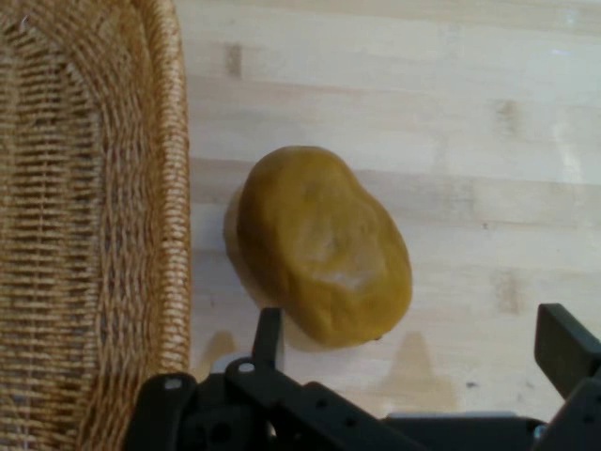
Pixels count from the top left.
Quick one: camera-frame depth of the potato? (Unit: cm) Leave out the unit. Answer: 22.4
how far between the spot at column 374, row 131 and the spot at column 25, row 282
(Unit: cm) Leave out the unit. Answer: 18.3
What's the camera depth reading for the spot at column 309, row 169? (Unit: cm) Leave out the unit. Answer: 23.5
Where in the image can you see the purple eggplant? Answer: Purple eggplant not found
